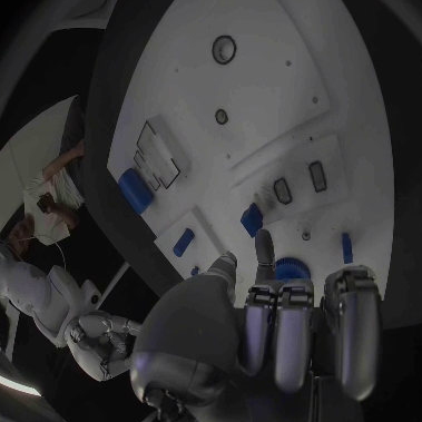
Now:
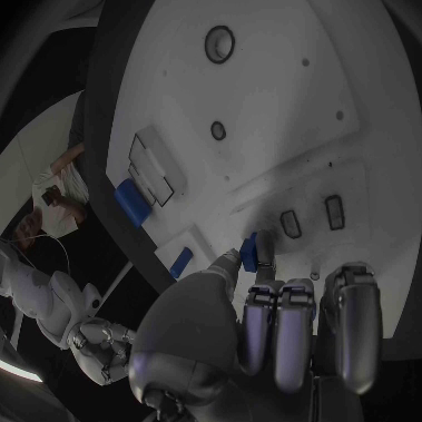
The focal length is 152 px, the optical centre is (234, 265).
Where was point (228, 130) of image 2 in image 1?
[230, 116]
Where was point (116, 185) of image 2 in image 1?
[117, 177]
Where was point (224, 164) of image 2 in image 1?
[226, 144]
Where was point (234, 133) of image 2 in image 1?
[235, 117]
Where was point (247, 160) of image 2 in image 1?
[245, 140]
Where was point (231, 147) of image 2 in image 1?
[232, 129]
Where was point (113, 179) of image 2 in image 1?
[114, 173]
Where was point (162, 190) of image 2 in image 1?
[166, 174]
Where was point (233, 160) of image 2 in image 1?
[233, 141]
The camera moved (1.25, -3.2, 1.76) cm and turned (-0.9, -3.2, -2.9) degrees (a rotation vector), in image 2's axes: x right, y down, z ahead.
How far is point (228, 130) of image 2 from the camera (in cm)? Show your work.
Match in image 1: (230, 116)
Lens distortion: too large to triangulate
Depth ≈ 9.4 cm
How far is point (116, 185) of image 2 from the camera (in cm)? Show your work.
Match in image 1: (117, 177)
Lens distortion: too large to triangulate
Depth ≈ 22.3 cm
